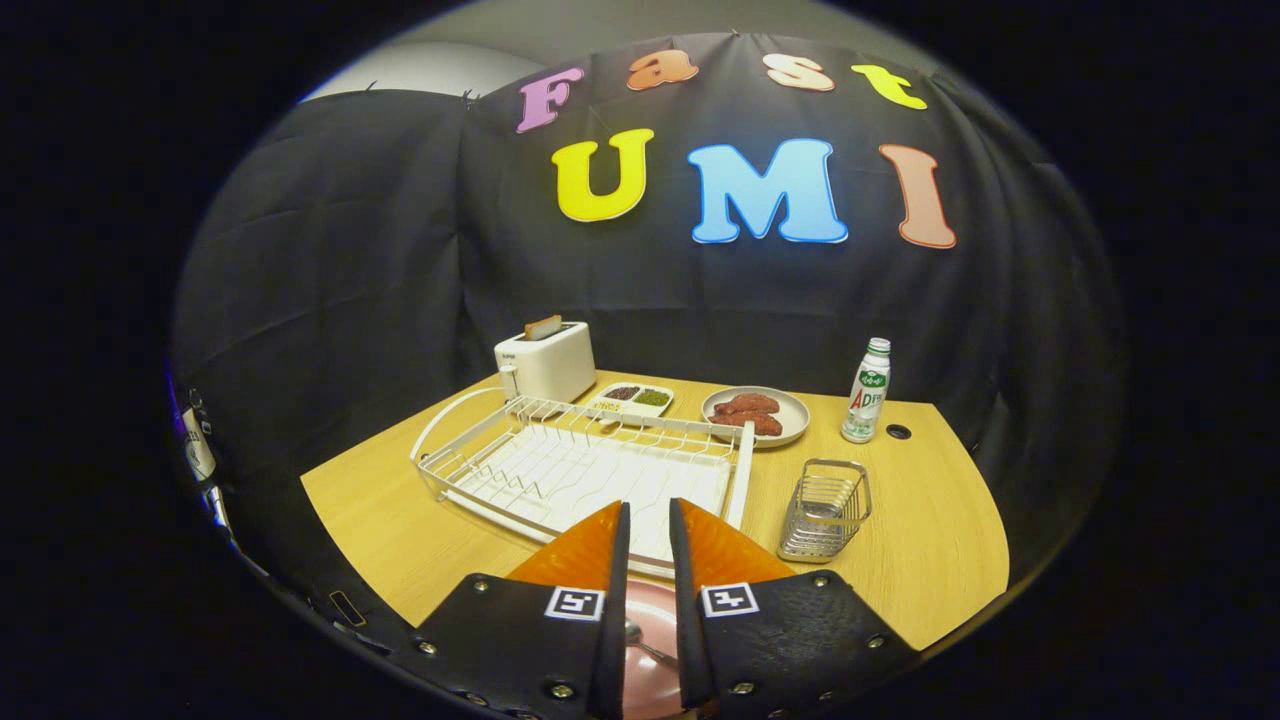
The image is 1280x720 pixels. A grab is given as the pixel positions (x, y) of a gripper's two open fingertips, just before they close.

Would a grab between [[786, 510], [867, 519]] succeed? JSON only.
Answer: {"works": true}

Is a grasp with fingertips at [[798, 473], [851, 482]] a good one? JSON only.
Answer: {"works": false, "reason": "finger_hits_object"}

